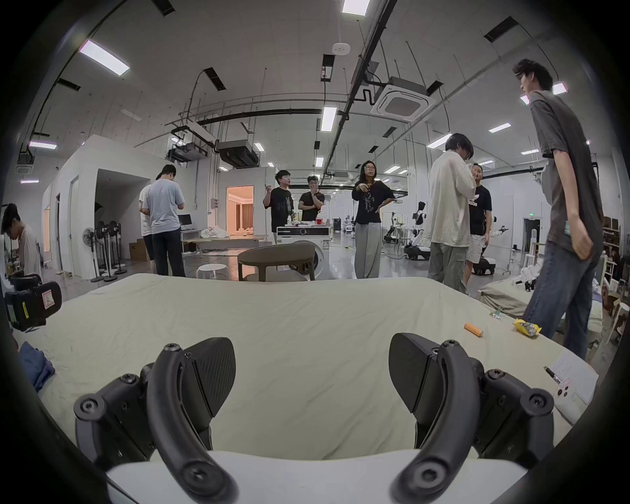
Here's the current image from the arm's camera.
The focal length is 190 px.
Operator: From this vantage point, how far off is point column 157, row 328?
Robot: ~42.1 centimetres.
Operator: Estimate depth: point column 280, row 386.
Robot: ~30.6 centimetres.
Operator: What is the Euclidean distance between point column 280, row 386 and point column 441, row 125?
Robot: ~910.1 centimetres.
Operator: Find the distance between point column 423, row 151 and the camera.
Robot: ~592.6 centimetres.
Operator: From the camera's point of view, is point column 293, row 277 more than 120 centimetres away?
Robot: Yes.
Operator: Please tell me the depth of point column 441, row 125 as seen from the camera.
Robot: ~531.0 centimetres.
